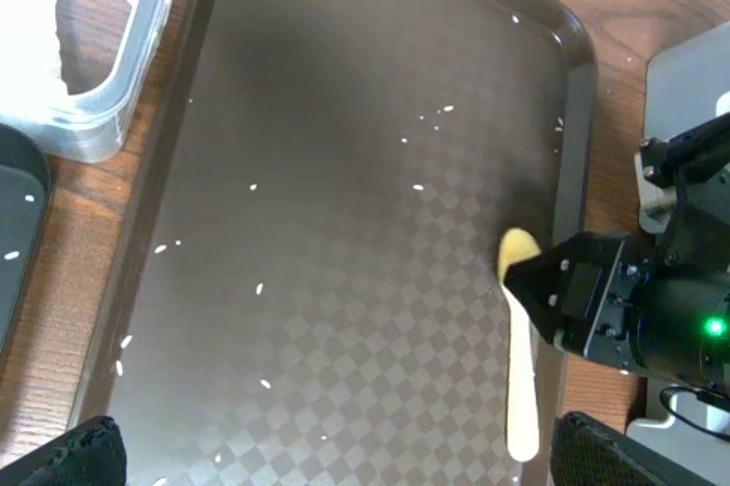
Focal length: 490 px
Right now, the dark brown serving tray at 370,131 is 26.0 cm from the gripper tips.
